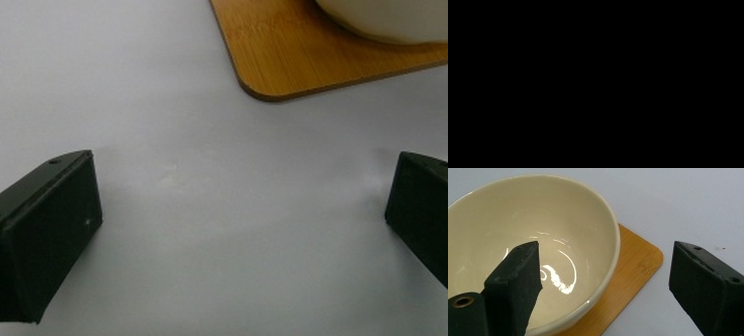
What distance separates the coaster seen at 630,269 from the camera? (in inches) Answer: 7.6 in
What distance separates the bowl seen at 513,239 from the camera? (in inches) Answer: 7.7 in
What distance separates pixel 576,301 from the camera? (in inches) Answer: 7.0 in
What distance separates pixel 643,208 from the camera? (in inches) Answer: 9.8 in
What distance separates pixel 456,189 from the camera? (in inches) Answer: 10.9 in
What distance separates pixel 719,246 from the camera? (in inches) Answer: 8.6 in
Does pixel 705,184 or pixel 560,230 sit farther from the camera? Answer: pixel 705,184
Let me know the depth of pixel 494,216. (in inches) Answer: 7.1 in
